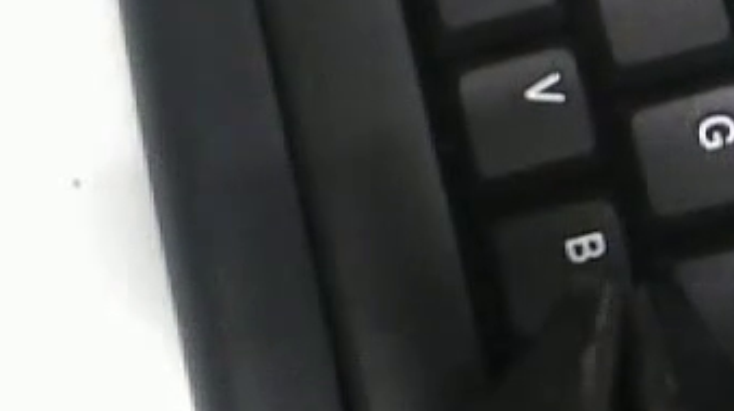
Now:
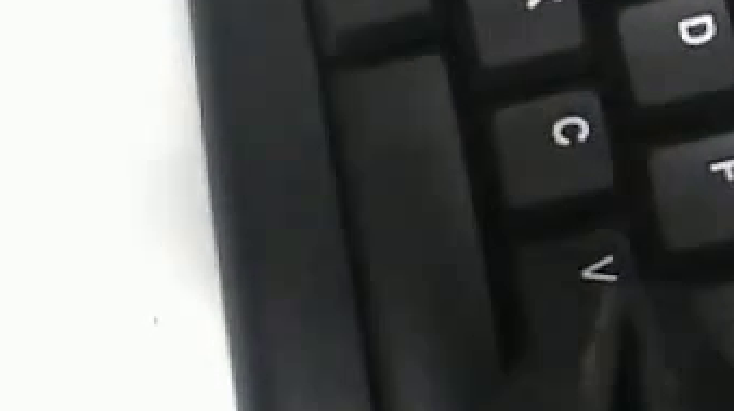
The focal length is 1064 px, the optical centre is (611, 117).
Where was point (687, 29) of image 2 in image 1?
out of view
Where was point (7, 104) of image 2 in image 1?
out of view
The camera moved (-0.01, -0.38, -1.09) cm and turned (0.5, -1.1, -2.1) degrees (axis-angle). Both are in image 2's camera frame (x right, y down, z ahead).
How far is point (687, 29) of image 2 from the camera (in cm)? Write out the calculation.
In image 1: out of view, so can't triangulate
Depth by eye: about 14.0 cm
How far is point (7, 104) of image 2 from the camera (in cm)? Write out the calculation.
In image 1: out of view, so can't triangulate
Depth by eye: about 16.7 cm
